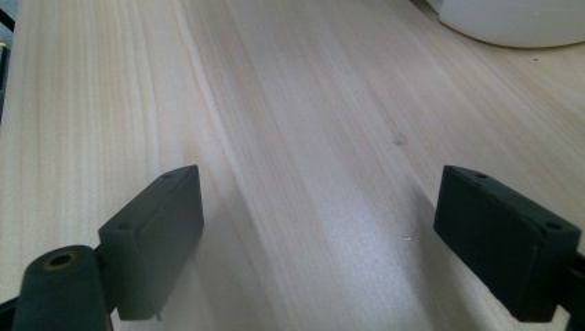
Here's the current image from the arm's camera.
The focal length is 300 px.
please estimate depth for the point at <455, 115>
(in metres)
0.124
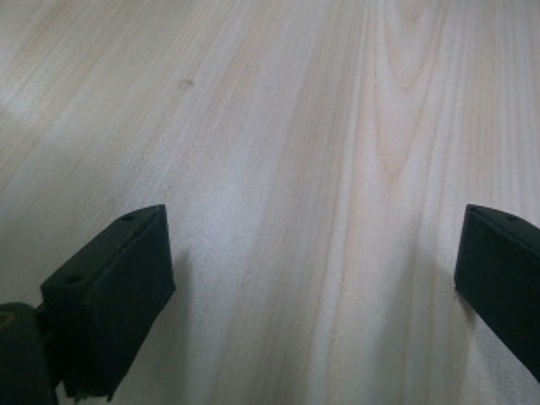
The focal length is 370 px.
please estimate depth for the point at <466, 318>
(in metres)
0.096
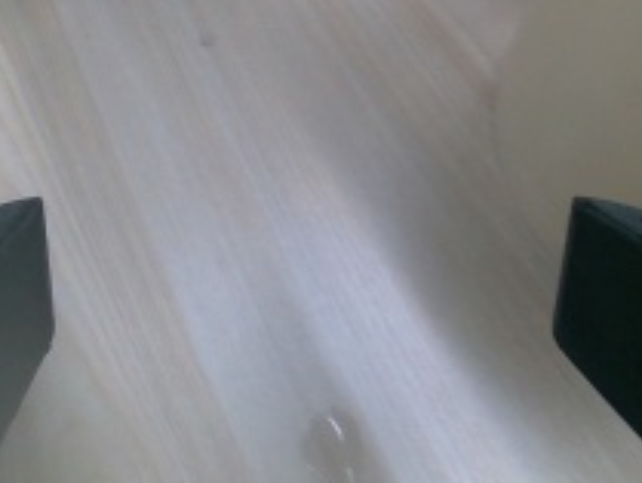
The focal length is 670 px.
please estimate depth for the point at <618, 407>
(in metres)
0.086
